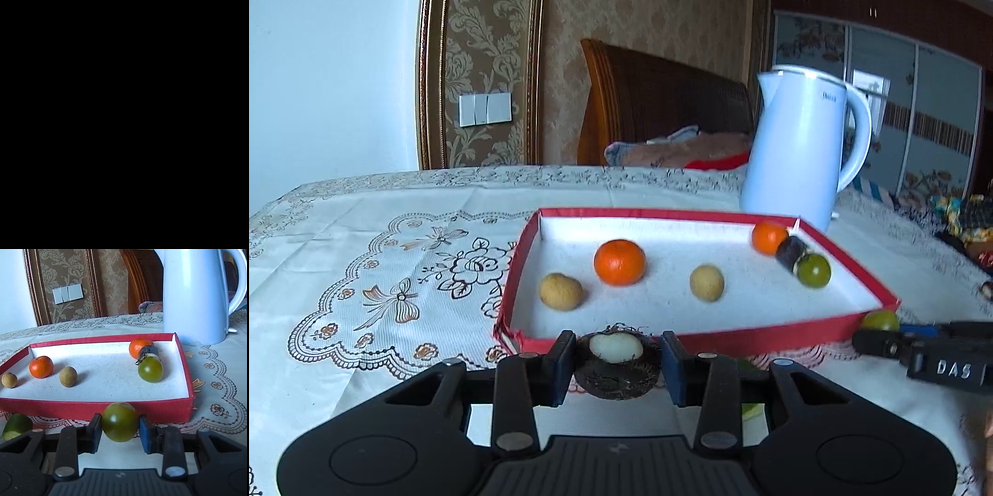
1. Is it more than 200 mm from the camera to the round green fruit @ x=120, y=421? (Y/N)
N
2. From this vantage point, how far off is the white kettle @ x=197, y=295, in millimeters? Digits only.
325
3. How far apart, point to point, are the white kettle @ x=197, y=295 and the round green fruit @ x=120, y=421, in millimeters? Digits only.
308
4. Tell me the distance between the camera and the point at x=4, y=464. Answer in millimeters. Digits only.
52
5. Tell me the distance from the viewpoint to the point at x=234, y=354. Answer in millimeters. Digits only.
303
